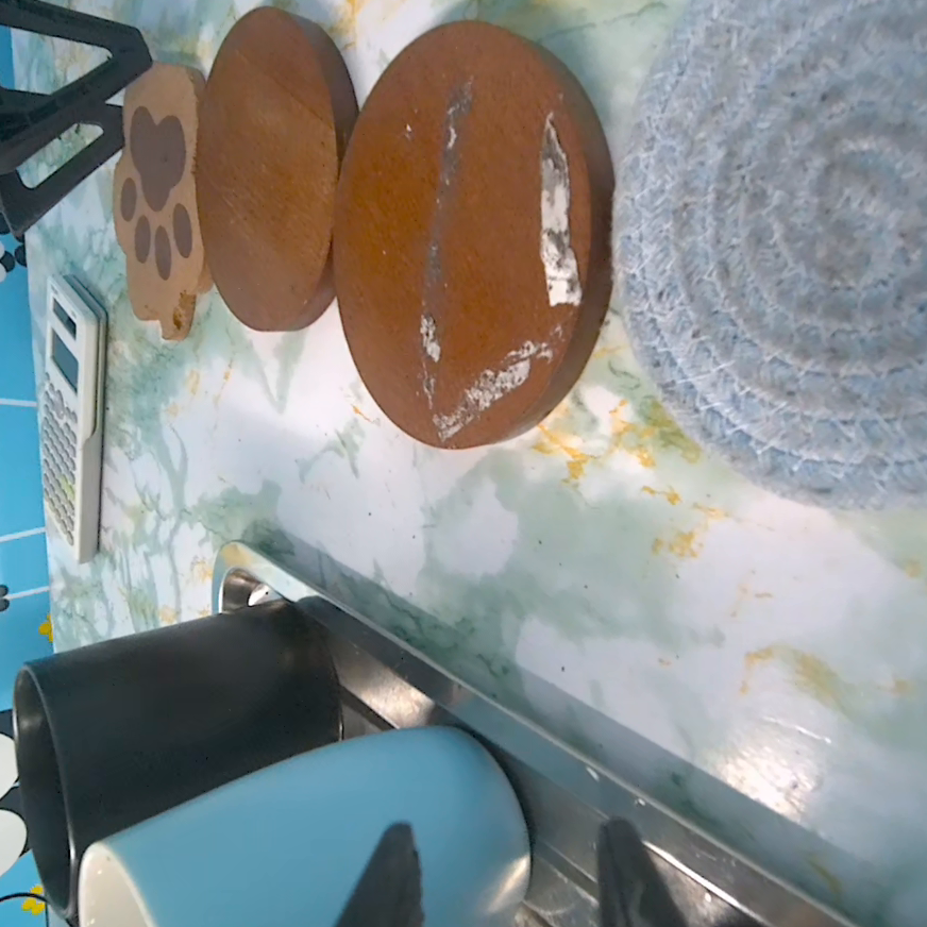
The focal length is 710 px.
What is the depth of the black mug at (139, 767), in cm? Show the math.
Actual size ≈ 12.4 cm
Edges: (21, 799), (338, 715)
Size in the image = sqrt((338 - 21)^2 + (799 - 715)^2) = 328 px
Distance = focal length * actual size / size in the image = 710 * 12.4 / 328 = 26.8 cm
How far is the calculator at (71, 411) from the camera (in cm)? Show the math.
Actual size ≈ 17.0 cm
Edges: (66, 545), (76, 285)
Size in the image = sqrt((76 - 66)^2 + (545 - 285)^2) = 260 px
Distance = focal length * actual size / size in the image = 710 * 17.0 / 260 = 46.4 cm
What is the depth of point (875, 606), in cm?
14.2
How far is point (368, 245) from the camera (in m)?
0.23
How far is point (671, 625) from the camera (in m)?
0.18
